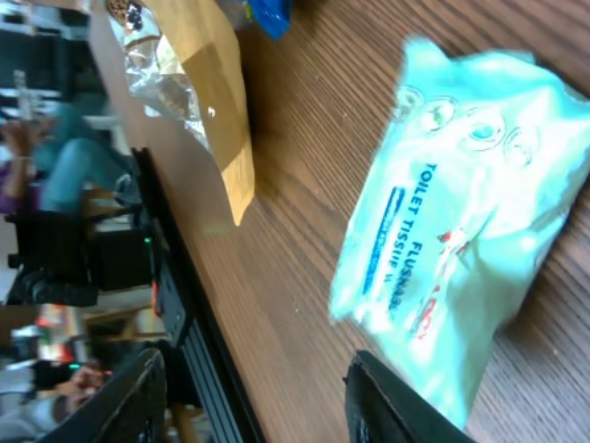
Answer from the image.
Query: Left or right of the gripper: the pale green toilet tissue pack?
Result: right
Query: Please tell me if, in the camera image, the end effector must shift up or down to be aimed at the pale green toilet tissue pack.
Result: up
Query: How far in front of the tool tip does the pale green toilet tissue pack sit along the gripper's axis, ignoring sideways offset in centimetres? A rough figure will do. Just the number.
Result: 6
